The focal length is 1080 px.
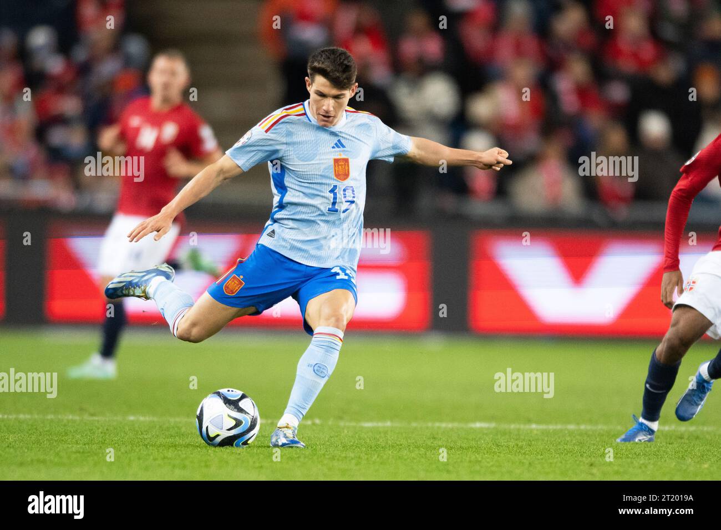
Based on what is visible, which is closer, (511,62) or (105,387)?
(105,387)

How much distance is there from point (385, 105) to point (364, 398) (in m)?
6.92

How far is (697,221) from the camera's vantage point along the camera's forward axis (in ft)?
45.4

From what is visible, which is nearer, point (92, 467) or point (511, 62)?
point (92, 467)

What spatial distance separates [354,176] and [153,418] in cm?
241

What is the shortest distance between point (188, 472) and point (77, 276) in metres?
8.75

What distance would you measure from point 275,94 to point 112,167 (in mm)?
4937

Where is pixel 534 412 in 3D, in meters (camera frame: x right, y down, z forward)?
(1.40, 1.19, 8.76)

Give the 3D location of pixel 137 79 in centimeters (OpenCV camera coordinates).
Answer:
(-332, -276, 1614)

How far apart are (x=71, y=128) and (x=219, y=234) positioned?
11.0 feet

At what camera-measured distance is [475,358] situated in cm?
1256

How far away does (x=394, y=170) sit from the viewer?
14.5 metres

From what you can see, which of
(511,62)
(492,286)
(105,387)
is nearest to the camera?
(105,387)

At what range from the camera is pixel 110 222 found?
45.9 feet

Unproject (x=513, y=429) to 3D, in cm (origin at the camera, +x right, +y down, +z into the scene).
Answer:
(108, 116, 767)

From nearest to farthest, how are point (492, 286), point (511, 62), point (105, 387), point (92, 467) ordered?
point (92, 467)
point (105, 387)
point (492, 286)
point (511, 62)

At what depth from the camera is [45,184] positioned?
14.5 meters

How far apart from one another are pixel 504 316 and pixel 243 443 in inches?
312

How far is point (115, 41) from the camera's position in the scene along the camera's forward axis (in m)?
16.7

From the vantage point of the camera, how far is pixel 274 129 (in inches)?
260

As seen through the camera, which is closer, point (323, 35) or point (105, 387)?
point (105, 387)

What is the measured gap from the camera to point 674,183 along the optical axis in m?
15.1

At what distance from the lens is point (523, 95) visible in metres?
16.2
